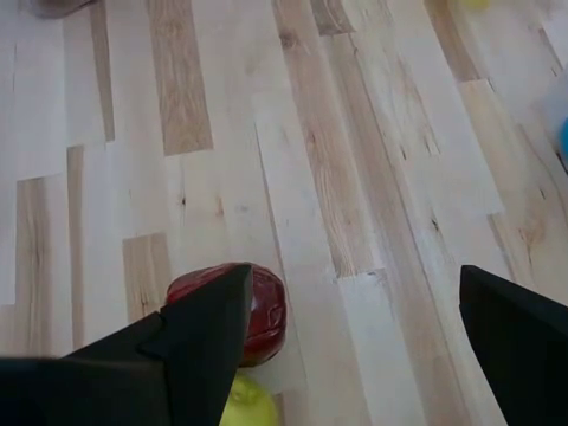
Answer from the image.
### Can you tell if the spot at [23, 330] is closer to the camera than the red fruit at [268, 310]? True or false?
false

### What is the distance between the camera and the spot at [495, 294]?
about 82mm

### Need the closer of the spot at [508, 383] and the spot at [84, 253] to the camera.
the spot at [508, 383]

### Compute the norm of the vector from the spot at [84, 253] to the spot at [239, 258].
about 133mm

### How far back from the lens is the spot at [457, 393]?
about 302mm

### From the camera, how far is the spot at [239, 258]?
about 343mm

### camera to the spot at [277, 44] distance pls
about 418mm

